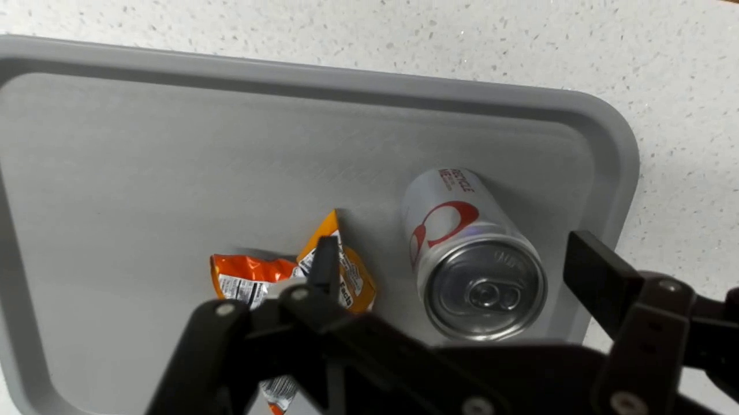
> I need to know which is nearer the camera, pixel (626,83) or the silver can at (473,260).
the silver can at (473,260)
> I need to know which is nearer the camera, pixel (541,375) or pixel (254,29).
pixel (541,375)
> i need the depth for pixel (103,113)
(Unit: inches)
9.9 inches
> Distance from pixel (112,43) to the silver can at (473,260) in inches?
9.1 inches
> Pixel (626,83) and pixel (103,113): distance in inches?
12.5 inches
